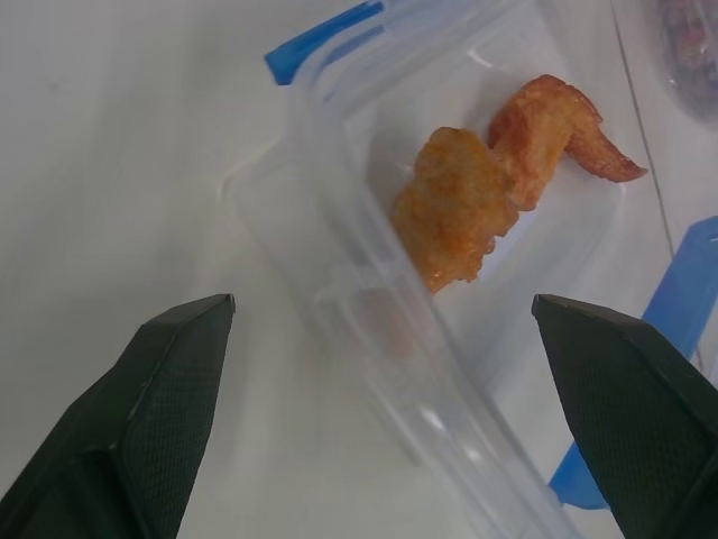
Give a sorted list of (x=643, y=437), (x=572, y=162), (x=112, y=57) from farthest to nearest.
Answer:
(x=572, y=162)
(x=112, y=57)
(x=643, y=437)

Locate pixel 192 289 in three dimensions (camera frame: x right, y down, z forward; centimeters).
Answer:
(-4.2, 0.5, 11.1)

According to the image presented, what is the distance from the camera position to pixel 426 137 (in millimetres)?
159

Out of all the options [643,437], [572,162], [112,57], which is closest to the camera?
[643,437]

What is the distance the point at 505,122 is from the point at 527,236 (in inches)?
1.90

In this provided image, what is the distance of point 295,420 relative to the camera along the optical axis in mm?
124

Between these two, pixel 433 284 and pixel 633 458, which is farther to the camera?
pixel 433 284

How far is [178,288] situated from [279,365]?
3.4cm

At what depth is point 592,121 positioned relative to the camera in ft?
0.61

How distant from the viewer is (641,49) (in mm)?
279

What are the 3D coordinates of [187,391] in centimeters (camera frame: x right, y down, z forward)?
(-2.8, 2.0, 7.2)

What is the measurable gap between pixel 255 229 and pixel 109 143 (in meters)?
0.04

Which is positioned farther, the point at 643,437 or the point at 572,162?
the point at 572,162

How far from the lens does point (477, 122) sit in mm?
176

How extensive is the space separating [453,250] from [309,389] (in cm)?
5.9

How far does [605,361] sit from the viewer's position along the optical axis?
0.248 ft

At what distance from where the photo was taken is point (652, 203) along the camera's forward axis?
0.25 m

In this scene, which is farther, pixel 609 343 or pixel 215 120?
pixel 215 120

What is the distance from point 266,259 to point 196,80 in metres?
0.05

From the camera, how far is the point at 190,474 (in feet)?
0.24

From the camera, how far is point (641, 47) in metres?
0.28

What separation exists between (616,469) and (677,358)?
0.067 ft

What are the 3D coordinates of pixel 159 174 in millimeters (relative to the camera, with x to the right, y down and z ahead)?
(-50, -24, 110)
